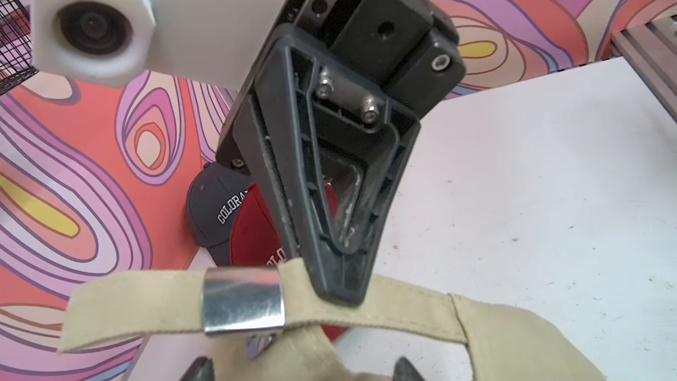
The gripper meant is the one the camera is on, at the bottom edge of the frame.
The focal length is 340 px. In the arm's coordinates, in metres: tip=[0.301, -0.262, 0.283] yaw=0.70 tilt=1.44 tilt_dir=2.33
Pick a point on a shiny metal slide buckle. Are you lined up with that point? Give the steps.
Shiny metal slide buckle: at (243, 307)
Where the gripper would land if it went straight down: (298, 376)
Error right in the picture ~ -0.005 m
Error up in the picture ~ 0.008 m
Picture right, in the arm's axes = (cos(yaw), sin(yaw)) = (cos(0.70), sin(0.70)) = (0.765, 0.644)
Picture up, in the arm's axes = (-sin(yaw), cos(yaw)) = (-0.644, 0.765)
Move = error right * picture right + error up * picture up = -0.005 * (0.765, 0.644) + 0.008 * (-0.644, 0.765) = (-0.009, 0.003) m
Target = tip + move = (0.301, -0.262) + (-0.009, 0.003) = (0.292, -0.259) m
Length of the move = sqrt((-0.009)**2 + 0.003**2) = 0.009 m
Lined up (within 0.02 m)? 0.009 < 0.02, so yes
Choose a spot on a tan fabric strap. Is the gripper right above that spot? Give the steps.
Tan fabric strap: at (134, 307)
Where the gripper would land if it went straight down: (298, 376)
Error right in the picture ~ -0.029 m
Error up in the picture ~ 0.006 m
Picture right, in the arm's axes = (cos(yaw), sin(yaw)) = (cos(0.70), sin(0.70)) = (0.765, 0.644)
Picture up, in the arm's axes = (-sin(yaw), cos(yaw)) = (-0.644, 0.765)
Move = error right * picture right + error up * picture up = -0.029 * (0.765, 0.644) + 0.006 * (-0.644, 0.765) = (-0.026, -0.014) m
Target = tip + move = (0.301, -0.262) + (-0.026, -0.014) = (0.275, -0.276) m
Length of the move = sqrt((-0.026)**2 + (-0.014)**2) = 0.030 m
Lined up (within 0.02 m)? 0.030 >= 0.02, so no
